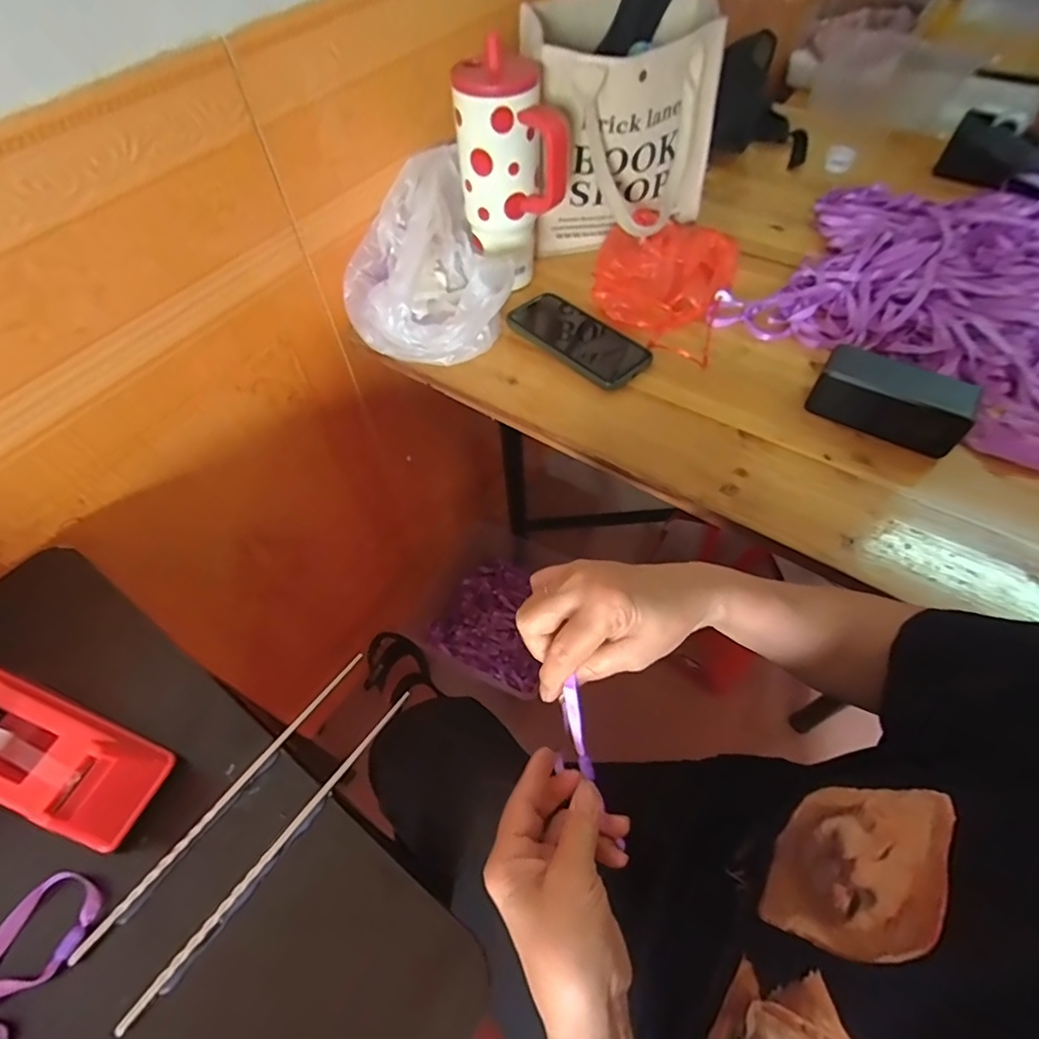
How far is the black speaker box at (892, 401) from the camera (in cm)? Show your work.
Endpoints: (817, 377), (971, 427)
True size ≈ 15.1 cm
Size in the image = √((971 − 817)² + (427 − 377)²) = 162 px
Focal length ≈ 550 px
Depth = focal length × true size ÷ size in the image = 550 × 15.1 ÷ 162 = 51.3 cm
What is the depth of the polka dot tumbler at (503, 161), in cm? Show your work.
Endpoints: (496, 33), (524, 287)
True size ≈ 27.8 cm
Size in the image = √((524 − 496)² + (287 − 33)²) = 256 px
Depth = focal length × true size ÷ size in the image = 550 × 27.8 ÷ 256 = 59.7 cm
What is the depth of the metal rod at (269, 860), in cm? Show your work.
Endpoints: (408, 695), (115, 1038)
True size ≈ 28.1 cm
Size in the image = √((408 − 115)² + (1038 − 695)²) = 451 px
Depth = focal length × true size ÷ size in the image = 550 × 28.1 ÷ 451 = 34.3 cm
